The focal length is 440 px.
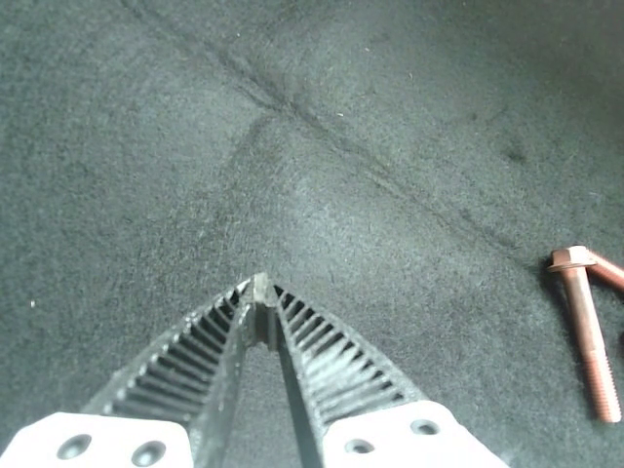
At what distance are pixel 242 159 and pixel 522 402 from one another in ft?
0.489

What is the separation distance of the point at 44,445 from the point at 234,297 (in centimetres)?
6.0

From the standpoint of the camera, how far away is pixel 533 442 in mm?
173

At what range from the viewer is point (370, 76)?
212mm

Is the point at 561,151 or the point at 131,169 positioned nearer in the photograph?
the point at 131,169

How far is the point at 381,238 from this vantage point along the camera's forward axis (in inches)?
7.29

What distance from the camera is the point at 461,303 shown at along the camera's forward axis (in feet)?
0.607

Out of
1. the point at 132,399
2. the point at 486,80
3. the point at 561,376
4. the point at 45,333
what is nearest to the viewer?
the point at 132,399

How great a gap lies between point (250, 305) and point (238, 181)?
71 mm

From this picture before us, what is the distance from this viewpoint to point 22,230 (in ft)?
0.495

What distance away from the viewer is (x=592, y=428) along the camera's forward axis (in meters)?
0.182

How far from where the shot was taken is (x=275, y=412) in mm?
152

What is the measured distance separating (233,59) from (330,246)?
0.305 ft

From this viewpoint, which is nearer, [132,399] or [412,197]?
[132,399]

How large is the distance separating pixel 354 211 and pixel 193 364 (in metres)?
0.107

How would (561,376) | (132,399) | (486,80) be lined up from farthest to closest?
1. (486,80)
2. (561,376)
3. (132,399)

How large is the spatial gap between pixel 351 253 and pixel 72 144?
4.48 inches

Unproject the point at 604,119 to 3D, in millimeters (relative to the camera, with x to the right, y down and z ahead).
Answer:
(168, -60, 246)

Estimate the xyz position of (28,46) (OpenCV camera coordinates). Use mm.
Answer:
(-107, -71, 173)

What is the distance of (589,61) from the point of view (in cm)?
25.9

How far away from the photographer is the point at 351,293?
17.4cm

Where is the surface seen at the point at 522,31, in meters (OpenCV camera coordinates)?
(0.124, -0.111, 0.252)
